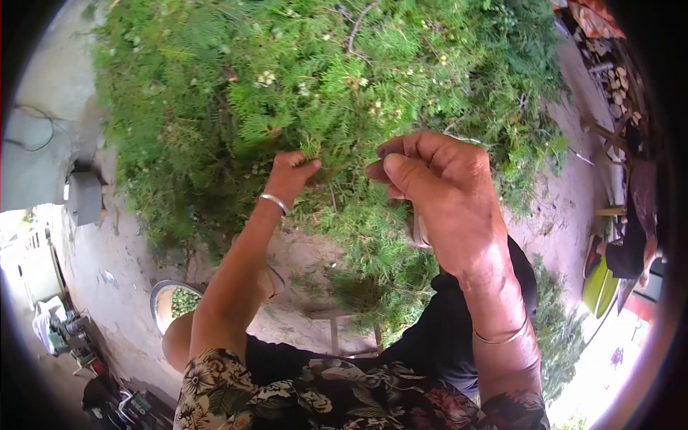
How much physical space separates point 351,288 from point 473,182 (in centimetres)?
59.5

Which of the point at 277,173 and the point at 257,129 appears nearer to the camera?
the point at 277,173

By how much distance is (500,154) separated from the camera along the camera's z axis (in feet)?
1.73

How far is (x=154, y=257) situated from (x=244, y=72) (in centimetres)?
86.8

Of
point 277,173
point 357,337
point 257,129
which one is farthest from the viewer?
point 357,337

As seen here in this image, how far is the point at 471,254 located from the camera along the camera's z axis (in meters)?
0.11

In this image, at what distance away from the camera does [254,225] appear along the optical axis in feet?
1.02

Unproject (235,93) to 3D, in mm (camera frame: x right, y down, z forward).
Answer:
(-192, -219, 358)

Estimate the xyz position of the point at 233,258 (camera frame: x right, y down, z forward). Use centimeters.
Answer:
(-13.7, 7.0, 27.1)

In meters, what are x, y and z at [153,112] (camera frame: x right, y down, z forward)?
(-0.422, -0.218, 0.349)

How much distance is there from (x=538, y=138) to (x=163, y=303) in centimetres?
158.7

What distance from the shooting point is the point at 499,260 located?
0.353 ft

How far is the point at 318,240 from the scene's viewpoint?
2.137 ft

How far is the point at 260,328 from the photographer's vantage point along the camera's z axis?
0.68 metres

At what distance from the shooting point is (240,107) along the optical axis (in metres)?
0.37

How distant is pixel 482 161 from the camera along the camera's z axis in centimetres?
11.9

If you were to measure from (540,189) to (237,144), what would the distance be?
100.0 cm

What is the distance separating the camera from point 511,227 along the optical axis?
58.8 cm

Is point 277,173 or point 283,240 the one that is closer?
point 277,173

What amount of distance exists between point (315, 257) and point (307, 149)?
386 mm

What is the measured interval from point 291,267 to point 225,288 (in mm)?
436

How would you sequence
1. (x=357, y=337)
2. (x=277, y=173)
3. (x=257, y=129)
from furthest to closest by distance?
(x=357, y=337), (x=257, y=129), (x=277, y=173)

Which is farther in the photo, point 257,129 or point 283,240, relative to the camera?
point 283,240
